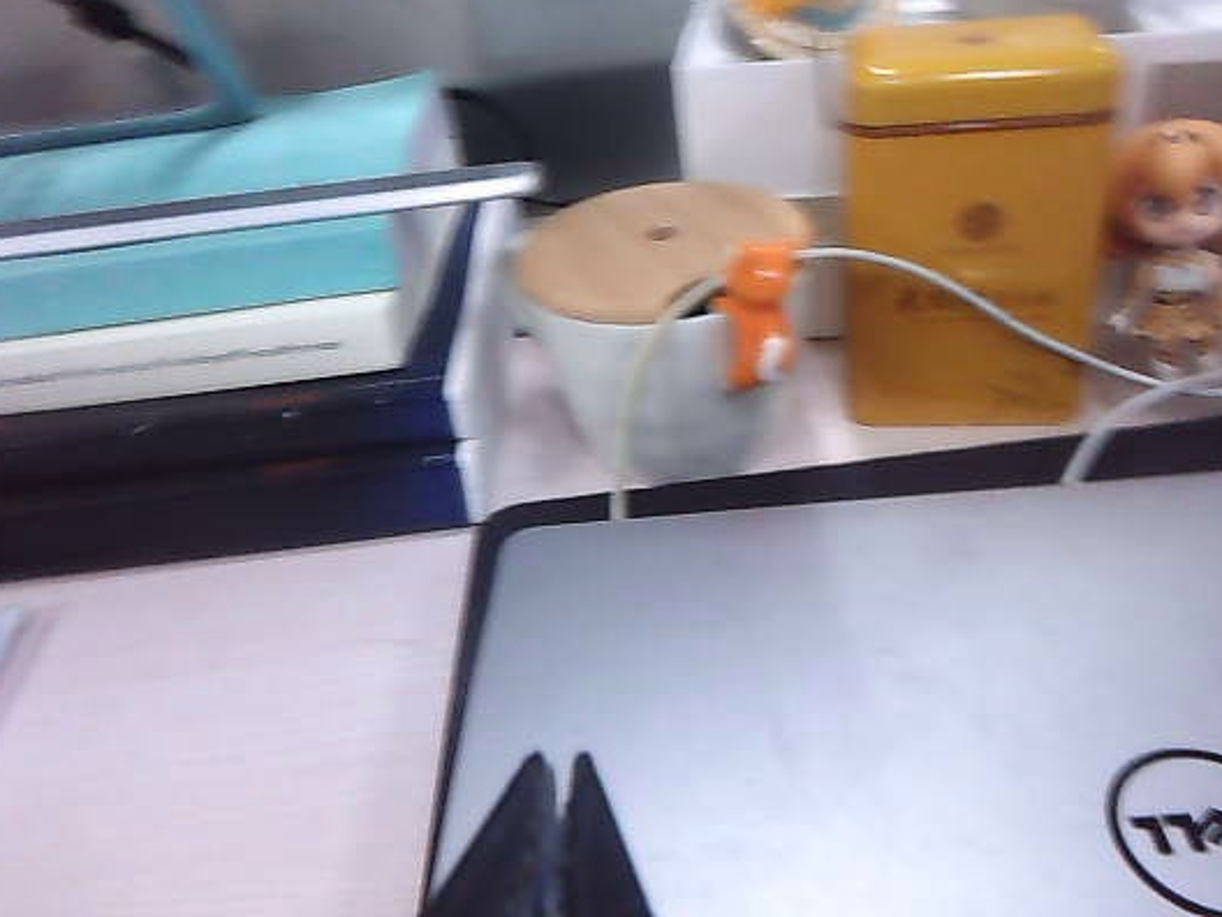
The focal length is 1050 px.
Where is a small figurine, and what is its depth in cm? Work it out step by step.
Position in the image: (1190, 174)
Opposite edges: (1187, 119), (1187, 369)
Span in pixels = 369 - 119 = 250 px
Actual span ≈ 9.1 cm
Depth = focal length · actual span / span in pixels = 1050 · 9.1 / 250 = 38.2 cm
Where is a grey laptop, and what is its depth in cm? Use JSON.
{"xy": [1093, 698], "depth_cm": 25.0}
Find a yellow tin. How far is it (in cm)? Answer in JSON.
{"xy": [980, 119], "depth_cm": 33.4}
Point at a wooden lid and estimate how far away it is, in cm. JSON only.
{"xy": [614, 258], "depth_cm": 36.2}
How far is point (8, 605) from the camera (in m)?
0.354
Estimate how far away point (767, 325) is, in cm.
32.3
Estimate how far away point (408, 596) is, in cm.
34.0
